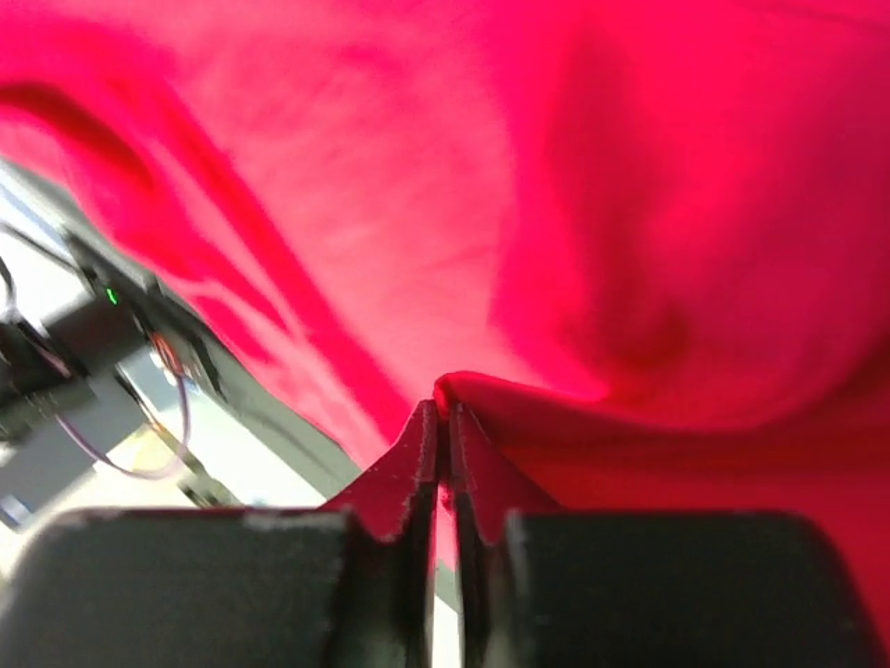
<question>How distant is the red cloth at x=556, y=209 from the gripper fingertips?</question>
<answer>6.1 cm.</answer>
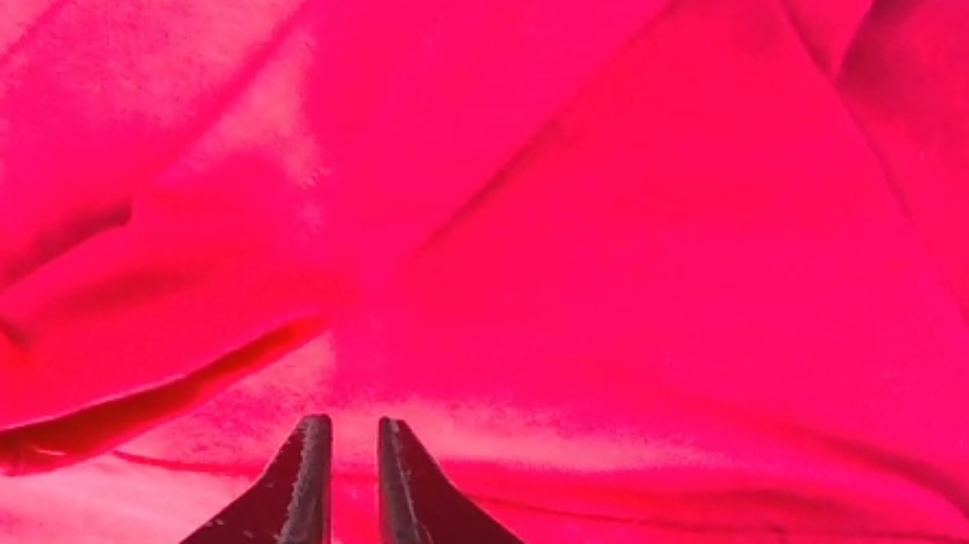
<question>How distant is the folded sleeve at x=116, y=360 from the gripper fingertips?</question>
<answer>5.1 cm.</answer>
